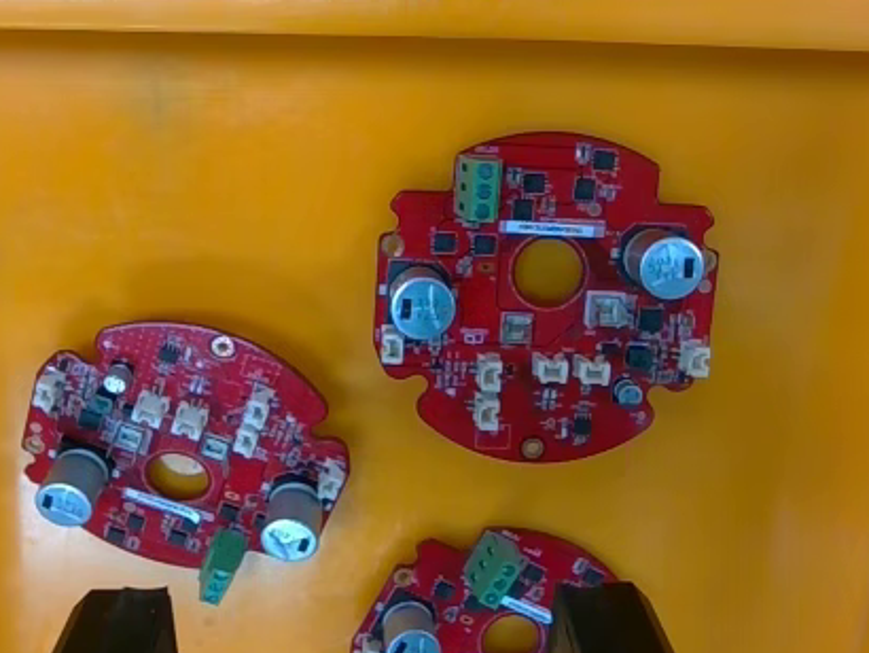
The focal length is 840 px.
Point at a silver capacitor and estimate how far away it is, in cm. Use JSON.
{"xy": [664, 266], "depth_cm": 20.7}
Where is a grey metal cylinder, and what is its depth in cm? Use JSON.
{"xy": [410, 637], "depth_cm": 24.3}
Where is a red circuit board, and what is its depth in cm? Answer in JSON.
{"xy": [588, 193], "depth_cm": 22.1}
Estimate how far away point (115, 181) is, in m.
0.224
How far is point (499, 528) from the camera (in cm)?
25.7
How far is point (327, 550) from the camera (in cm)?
26.0
